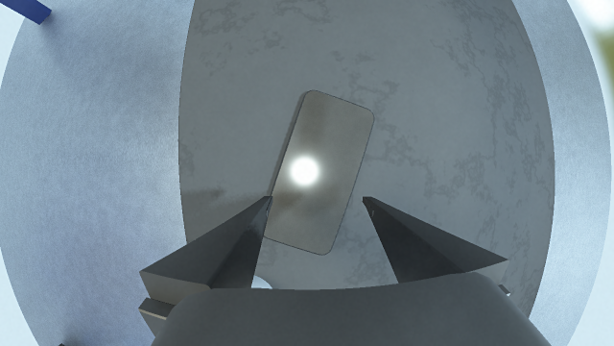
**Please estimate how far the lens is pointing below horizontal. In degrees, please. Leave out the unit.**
88

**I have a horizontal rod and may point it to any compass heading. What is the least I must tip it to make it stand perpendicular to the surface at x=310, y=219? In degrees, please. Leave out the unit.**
90

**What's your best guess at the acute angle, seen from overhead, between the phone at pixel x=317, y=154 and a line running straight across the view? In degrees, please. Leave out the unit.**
71

